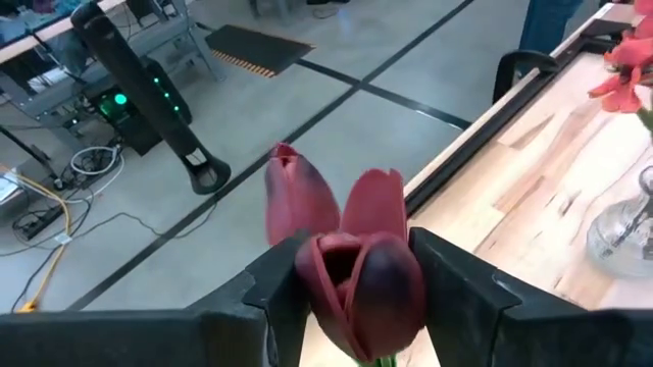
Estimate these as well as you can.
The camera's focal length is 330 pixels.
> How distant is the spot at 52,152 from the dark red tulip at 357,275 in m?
3.37
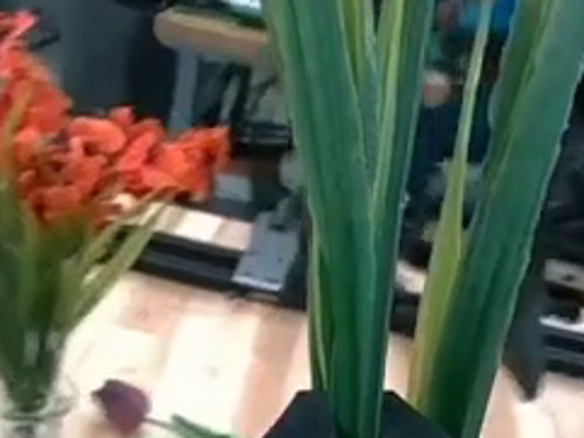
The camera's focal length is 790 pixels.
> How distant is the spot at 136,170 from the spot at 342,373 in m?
0.30
